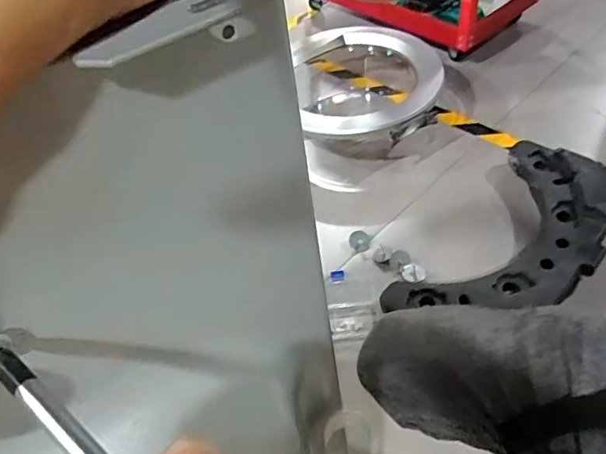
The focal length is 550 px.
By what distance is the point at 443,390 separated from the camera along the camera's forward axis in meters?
0.605

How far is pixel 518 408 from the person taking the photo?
0.565 meters

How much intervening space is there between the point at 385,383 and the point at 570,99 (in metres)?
1.002

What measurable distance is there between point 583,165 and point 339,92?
2.100 feet

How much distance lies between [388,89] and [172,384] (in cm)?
134.1

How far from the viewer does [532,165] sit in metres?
1.103

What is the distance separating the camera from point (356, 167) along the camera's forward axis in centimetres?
125.1

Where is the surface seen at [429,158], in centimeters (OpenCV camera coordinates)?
(28.7, -15.6, 123.8)

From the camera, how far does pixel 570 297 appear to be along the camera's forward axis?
36.78 inches

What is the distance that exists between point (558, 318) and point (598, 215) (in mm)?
505

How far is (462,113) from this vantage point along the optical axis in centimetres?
132.3

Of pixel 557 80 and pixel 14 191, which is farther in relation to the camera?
pixel 557 80

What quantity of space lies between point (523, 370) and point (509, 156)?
681 millimetres

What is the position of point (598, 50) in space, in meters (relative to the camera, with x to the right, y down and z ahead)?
(0.752, -0.449, 1.380)

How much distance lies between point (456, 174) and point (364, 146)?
23.0 centimetres

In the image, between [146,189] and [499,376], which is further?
[499,376]

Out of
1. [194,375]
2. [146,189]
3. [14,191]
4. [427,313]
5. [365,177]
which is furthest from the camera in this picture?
[365,177]

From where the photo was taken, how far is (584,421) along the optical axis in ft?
1.631

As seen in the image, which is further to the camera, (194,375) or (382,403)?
(382,403)

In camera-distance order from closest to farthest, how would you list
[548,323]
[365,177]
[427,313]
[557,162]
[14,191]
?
[14,191] < [548,323] < [427,313] < [557,162] < [365,177]

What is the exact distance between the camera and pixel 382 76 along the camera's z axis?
56.88 inches

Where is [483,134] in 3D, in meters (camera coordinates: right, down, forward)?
(0.419, -0.216, 1.265)

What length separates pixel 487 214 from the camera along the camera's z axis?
1.072 metres
